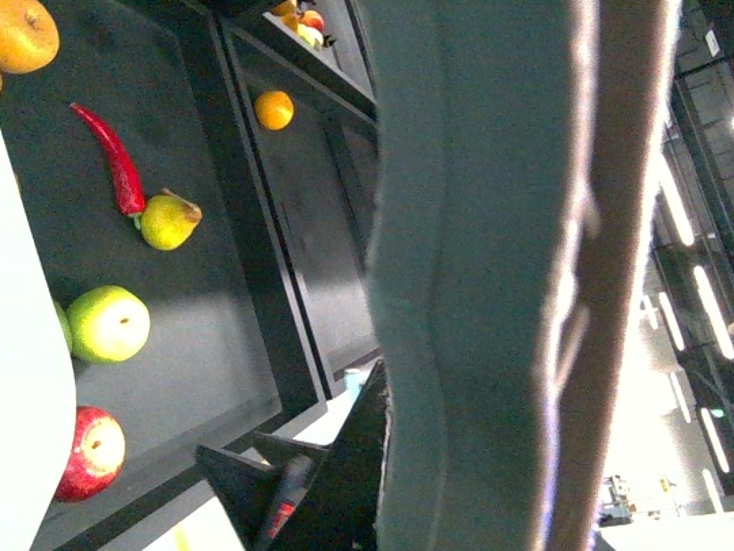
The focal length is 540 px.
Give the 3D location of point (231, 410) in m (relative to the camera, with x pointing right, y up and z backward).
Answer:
(-0.189, -0.188, -0.756)

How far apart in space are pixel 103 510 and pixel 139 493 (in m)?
0.047

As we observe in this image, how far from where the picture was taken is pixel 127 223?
673 mm

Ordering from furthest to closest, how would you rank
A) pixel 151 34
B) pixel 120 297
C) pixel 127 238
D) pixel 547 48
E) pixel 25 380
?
pixel 151 34, pixel 127 238, pixel 120 297, pixel 25 380, pixel 547 48

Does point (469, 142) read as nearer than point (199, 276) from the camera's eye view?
Yes

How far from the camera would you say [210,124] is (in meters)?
0.904

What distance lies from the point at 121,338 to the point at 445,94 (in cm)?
54.9

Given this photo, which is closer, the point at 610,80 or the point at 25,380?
the point at 610,80

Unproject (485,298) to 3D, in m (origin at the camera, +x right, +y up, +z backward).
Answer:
(0.013, -0.003, -0.061)

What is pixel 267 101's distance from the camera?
3.675 feet

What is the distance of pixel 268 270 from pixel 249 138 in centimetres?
23.6

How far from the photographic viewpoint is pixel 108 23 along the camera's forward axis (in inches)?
29.65

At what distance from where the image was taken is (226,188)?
89.5 centimetres

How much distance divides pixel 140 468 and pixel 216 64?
655 mm

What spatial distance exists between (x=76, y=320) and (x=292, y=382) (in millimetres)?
410

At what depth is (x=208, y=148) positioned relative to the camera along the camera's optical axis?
899 mm

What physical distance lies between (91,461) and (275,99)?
85.2 cm

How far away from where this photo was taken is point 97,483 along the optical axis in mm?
463

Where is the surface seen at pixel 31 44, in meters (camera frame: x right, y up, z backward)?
(-0.343, 0.236, -0.540)

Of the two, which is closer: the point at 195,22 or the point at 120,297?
the point at 120,297

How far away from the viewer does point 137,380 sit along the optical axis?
62.0 centimetres

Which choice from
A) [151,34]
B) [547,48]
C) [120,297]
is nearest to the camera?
[547,48]

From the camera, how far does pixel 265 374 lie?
0.854 m
